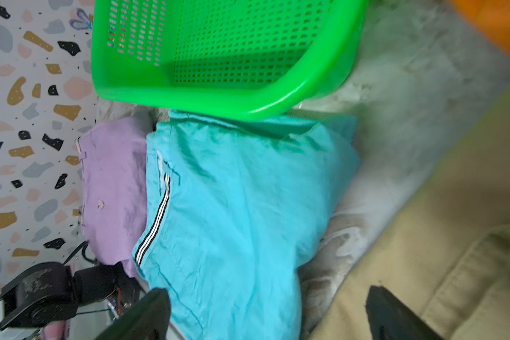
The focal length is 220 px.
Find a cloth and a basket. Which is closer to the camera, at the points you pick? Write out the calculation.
Cloth: pixel (112, 148), depth ≈ 41.2 cm
Basket: pixel (231, 45), depth ≈ 27.2 cm
Depths: 27.2 < 41.2
Closer to the camera: basket
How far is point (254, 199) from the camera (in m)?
0.19
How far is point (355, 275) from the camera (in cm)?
17.6
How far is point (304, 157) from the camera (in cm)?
16.7
